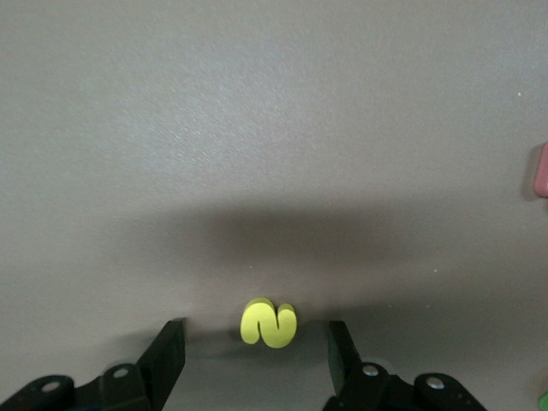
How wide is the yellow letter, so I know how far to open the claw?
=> 0.7 inches
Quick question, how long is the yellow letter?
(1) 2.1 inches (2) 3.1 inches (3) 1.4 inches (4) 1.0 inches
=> (4)
